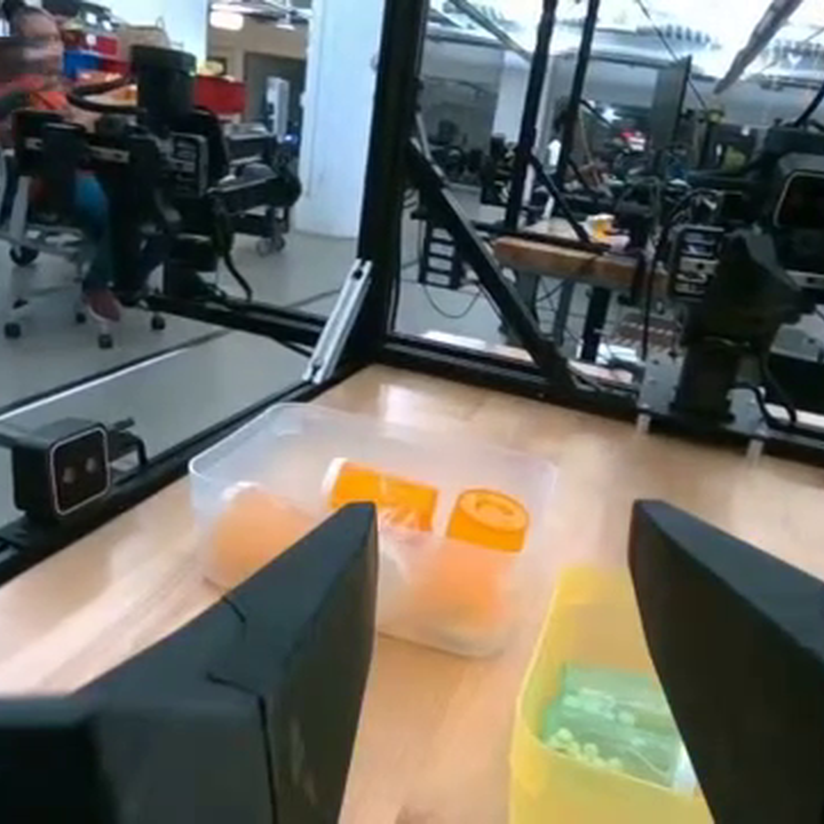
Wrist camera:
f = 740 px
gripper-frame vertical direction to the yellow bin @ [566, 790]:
Down
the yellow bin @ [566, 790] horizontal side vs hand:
Right
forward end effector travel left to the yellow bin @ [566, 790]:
8 centimetres
